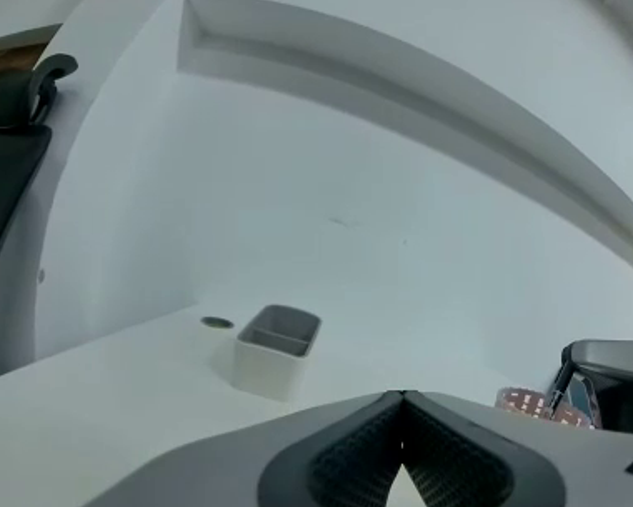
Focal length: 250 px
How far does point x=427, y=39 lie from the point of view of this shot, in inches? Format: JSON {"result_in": 18.4}
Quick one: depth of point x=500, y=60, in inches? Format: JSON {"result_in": 18.3}
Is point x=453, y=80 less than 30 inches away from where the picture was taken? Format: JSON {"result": true}
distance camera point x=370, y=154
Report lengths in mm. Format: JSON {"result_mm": 622}
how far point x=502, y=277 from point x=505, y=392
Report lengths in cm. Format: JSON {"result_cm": 56.2}
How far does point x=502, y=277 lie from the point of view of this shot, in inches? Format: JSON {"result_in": 23.7}
